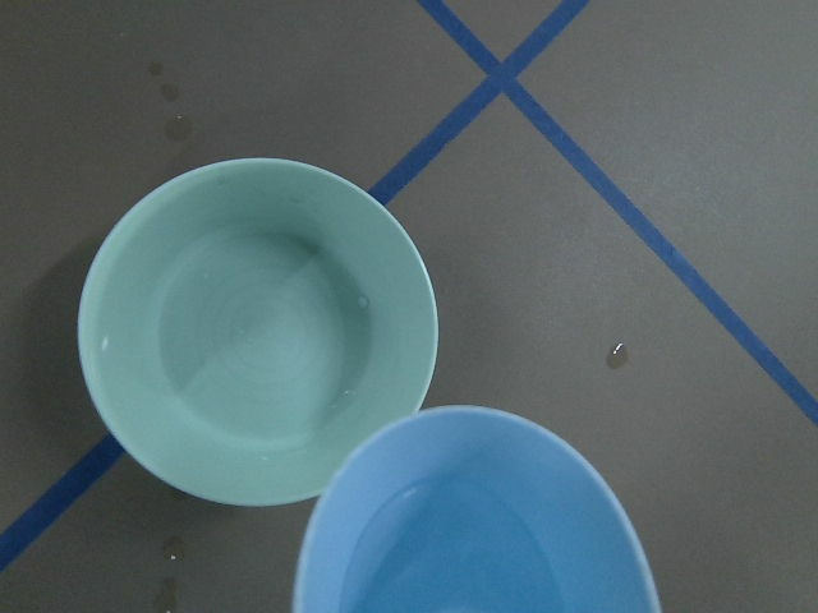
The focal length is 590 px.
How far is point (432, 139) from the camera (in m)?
0.27
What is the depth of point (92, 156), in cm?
23.9
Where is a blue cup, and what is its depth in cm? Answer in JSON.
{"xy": [473, 479], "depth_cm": 15.1}
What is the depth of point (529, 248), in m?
0.28
